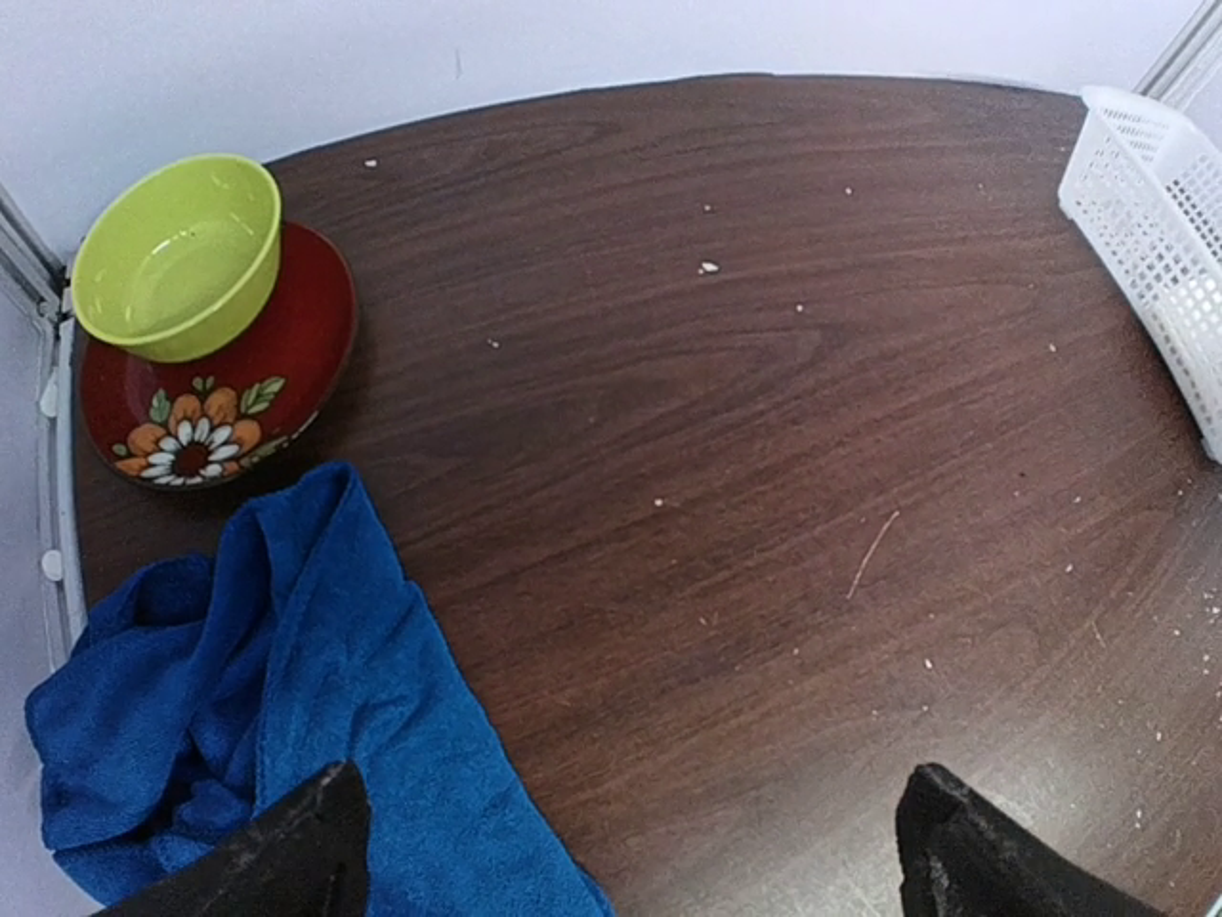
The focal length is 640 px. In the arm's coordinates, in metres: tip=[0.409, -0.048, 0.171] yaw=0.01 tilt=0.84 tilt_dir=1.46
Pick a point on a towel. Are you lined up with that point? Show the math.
Towel: pixel (239, 673)
Where the gripper would land if it went straight down: (580, 770)
Offset right in the picture ≈ -0.135 m
Offset up in the picture ≈ 0.025 m
Picture right, in the arm's axes = (cos(yaw), sin(yaw)) = (cos(0.01), sin(0.01)) = (1.000, 0.010)
Picture up, in the arm's axes = (-sin(yaw), cos(yaw)) = (-0.010, 1.000)
Move = offset right * picture right + offset up * picture up = -0.135 * (1.000, 0.010) + 0.025 * (-0.010, 1.000) = (-0.135, 0.024) m
Target = tip + move = (0.409, -0.048) + (-0.135, 0.024) = (0.274, -0.024) m
Length of the move = sqrt((-0.135)^2 + 0.024^2) = 0.137 m
Lined up (within 0.02 m)? 0.137 >= 0.02, so no
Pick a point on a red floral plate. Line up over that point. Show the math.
Red floral plate: pixel (172, 425)
Where the gripper would land if it went straight down: (580, 770)
Offset right in the picture ≈ -0.203 m
Offset up in the picture ≈ 0.135 m
Picture right, in the arm's axes = (cos(yaw), sin(yaw)) = (cos(0.01), sin(0.01)) = (1.000, 0.010)
Picture up, in the arm's axes = (-sin(yaw), cos(yaw)) = (-0.010, 1.000)
Move = offset right * picture right + offset up * picture up = -0.203 * (1.000, 0.010) + 0.135 * (-0.010, 1.000) = (-0.204, 0.133) m
Target = tip + move = (0.409, -0.048) + (-0.204, 0.133) = (0.205, 0.085) m
Length of the move = sqrt((-0.204)^2 + 0.133^2) = 0.244 m
Lined up already (within 0.02 m)? 0.244 >= 0.02, so no
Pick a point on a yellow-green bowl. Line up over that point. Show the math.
Yellow-green bowl: pixel (176, 268)
Where the gripper would land if it went straight down: (580, 770)
Offset right in the picture ≈ -0.224 m
Offset up in the picture ≈ 0.216 m
Picture right, in the arm's axes = (cos(yaw), sin(yaw)) = (cos(0.01), sin(0.01)) = (1.000, 0.010)
Picture up, in the arm's axes = (-sin(yaw), cos(yaw)) = (-0.010, 1.000)
Move = offset right * picture right + offset up * picture up = -0.224 * (1.000, 0.010) + 0.216 * (-0.010, 1.000) = (-0.226, 0.214) m
Target = tip + move = (0.409, -0.048) + (-0.226, 0.214) = (0.183, 0.166) m
Length of the move = sqrt((-0.226)^2 + 0.214^2) = 0.311 m
Lined up already (within 0.02 m)? 0.311 >= 0.02, so no
